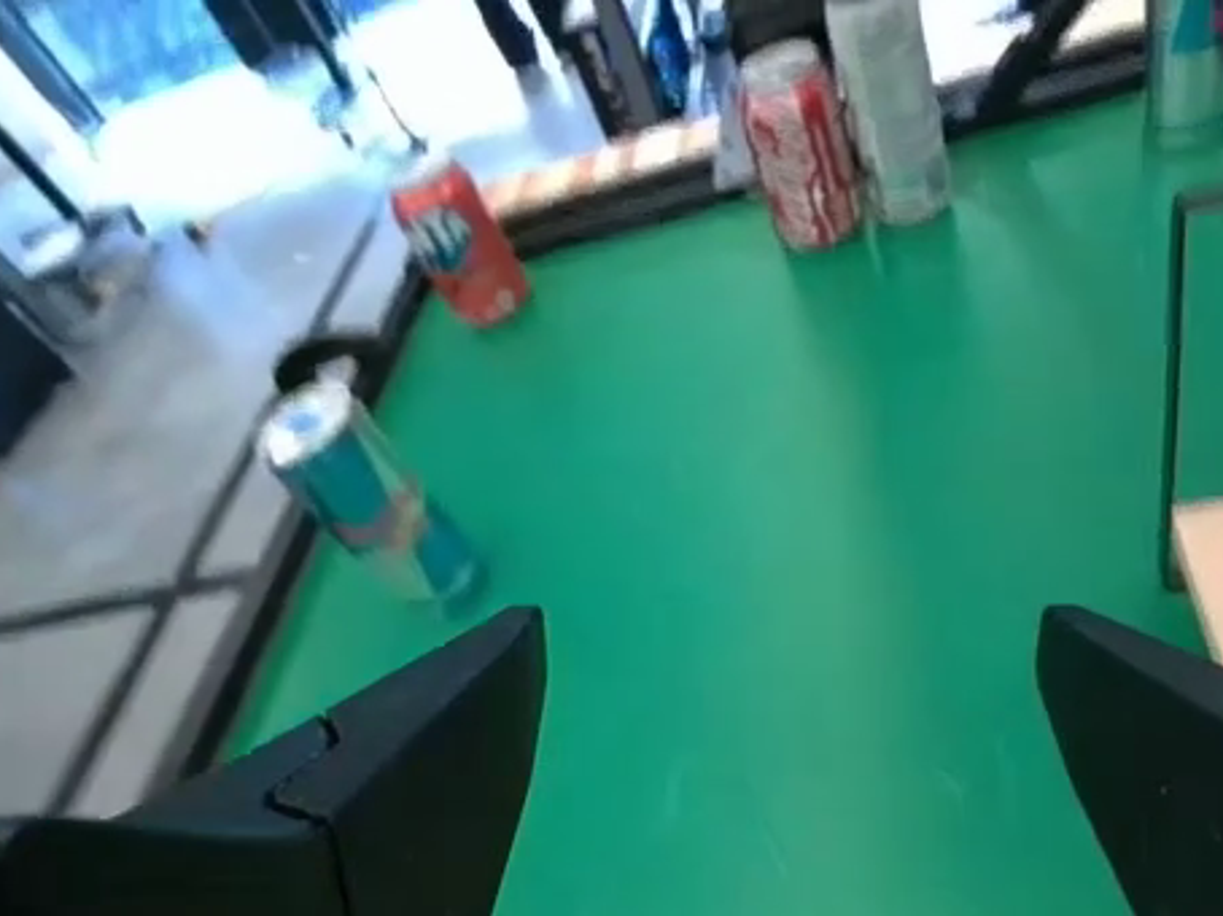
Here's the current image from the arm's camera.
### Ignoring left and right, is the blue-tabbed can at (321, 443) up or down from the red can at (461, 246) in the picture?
Down.

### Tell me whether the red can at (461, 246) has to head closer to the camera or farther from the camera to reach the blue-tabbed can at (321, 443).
Closer.

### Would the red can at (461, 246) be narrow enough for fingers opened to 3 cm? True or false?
False.

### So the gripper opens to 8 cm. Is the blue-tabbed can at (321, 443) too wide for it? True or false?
False.

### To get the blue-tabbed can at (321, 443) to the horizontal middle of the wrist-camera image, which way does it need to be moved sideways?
Right.

